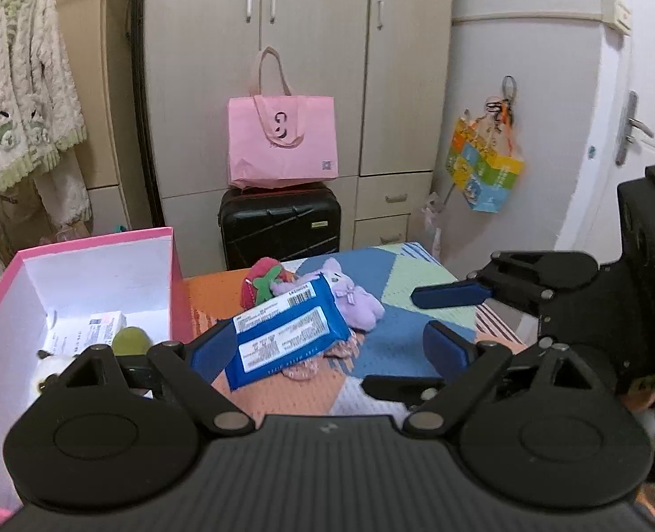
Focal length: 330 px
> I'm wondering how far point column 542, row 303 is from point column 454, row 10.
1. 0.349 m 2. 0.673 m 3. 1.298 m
3
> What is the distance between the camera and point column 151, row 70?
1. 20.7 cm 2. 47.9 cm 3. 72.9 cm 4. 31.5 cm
3
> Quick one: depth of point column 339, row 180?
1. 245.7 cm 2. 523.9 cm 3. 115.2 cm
3
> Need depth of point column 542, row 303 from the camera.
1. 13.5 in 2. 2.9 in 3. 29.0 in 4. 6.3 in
4
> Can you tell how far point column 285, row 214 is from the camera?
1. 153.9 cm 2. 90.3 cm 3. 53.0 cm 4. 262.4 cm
2
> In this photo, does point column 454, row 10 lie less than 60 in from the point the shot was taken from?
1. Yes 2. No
1
